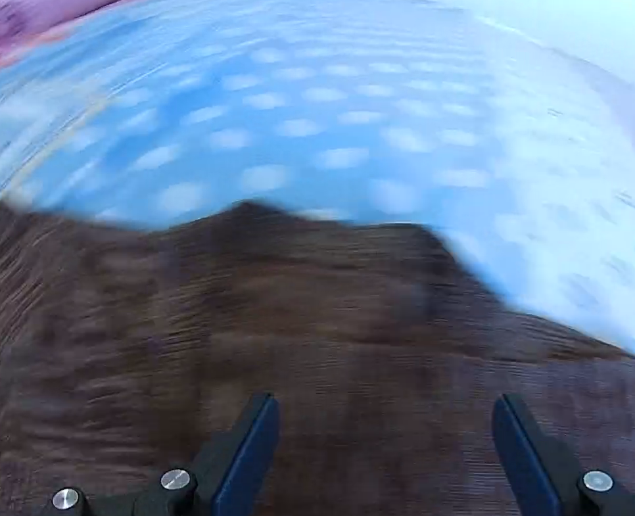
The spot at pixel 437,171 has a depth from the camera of 27.2 centimeters.
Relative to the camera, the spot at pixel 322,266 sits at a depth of 19.4 centimeters.
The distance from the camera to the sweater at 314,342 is 16.3 centimeters.
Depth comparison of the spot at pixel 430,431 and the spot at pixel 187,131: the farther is the spot at pixel 187,131.
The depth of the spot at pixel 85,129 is 29.1 centimeters.
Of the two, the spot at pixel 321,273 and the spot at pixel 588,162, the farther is the spot at pixel 588,162.
